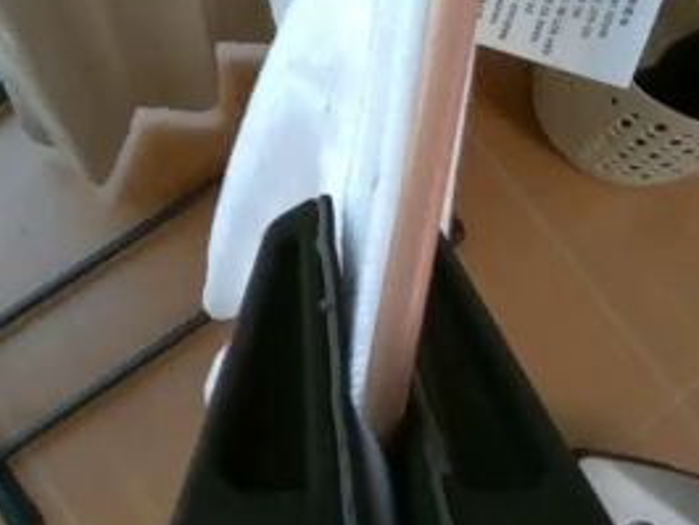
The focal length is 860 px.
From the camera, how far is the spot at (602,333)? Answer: 130.4 centimetres.
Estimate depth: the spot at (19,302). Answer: Close to 120.3 centimetres.
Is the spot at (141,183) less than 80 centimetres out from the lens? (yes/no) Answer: no
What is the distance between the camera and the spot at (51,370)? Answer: 119.2 centimetres from the camera.
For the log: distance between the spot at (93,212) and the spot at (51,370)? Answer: Straight line: 23.9 centimetres.
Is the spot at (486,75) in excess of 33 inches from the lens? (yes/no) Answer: yes
